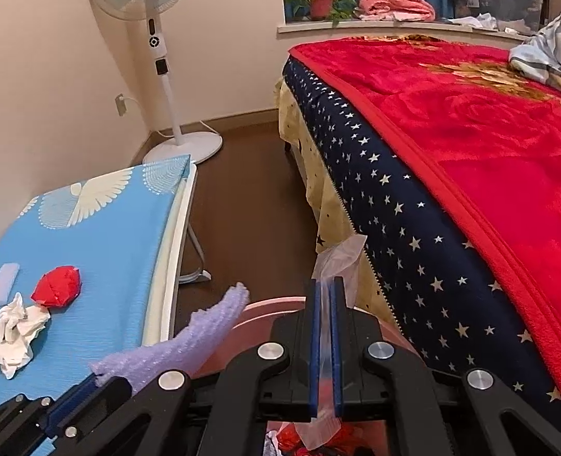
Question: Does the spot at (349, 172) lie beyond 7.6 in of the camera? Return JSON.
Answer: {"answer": true}

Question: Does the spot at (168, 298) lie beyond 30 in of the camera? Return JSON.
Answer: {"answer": false}

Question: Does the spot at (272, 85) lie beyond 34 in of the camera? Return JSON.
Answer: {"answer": true}

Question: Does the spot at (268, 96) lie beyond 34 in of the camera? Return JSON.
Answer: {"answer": true}

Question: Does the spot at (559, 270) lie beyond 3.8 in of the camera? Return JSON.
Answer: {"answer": true}

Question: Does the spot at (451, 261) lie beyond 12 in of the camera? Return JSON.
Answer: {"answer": false}

